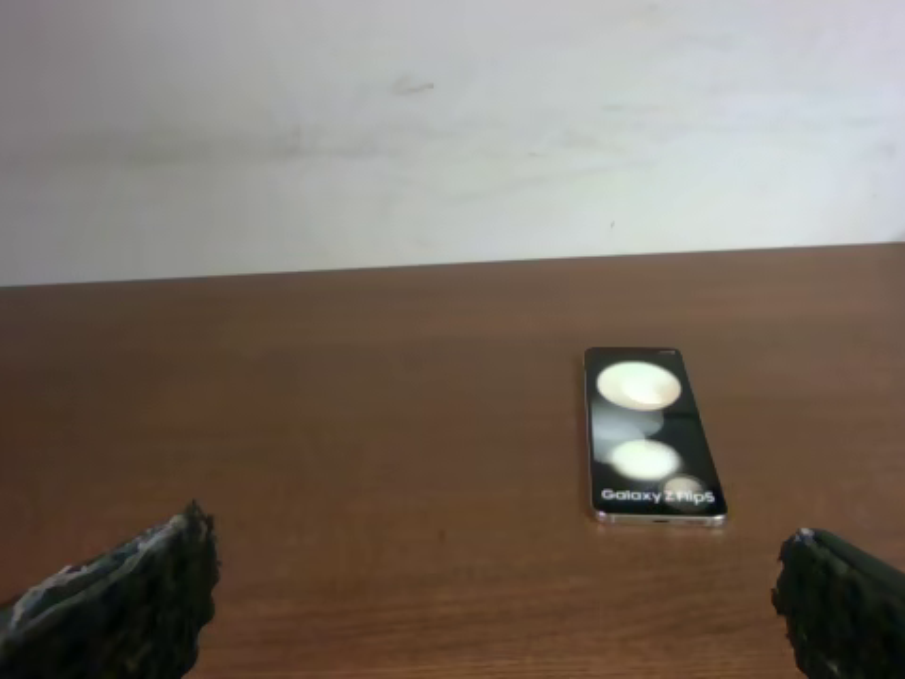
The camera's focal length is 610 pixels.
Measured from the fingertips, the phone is 26.5 centimeters away.
